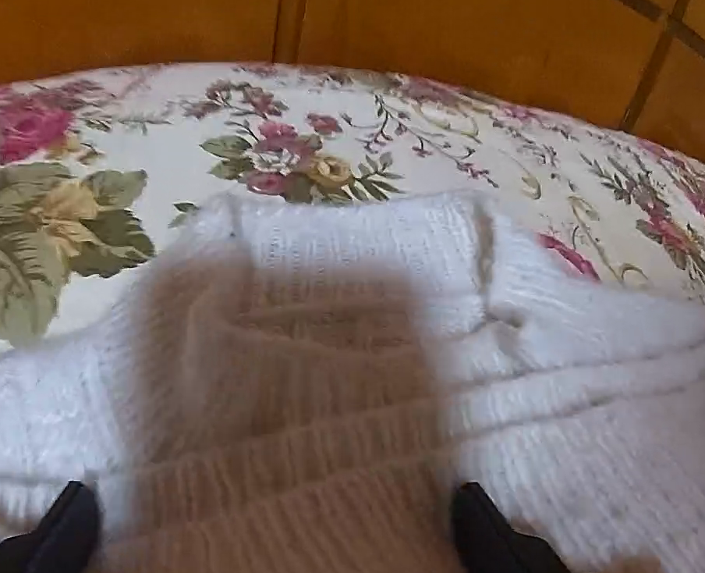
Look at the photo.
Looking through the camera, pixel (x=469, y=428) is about 11.8 centimetres away.
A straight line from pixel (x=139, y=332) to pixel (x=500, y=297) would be 11.0 centimetres long.
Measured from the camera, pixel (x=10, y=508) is 8.3 centimetres away.
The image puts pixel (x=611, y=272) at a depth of 20.5 centimetres.
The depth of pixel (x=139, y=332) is 11.3 centimetres.
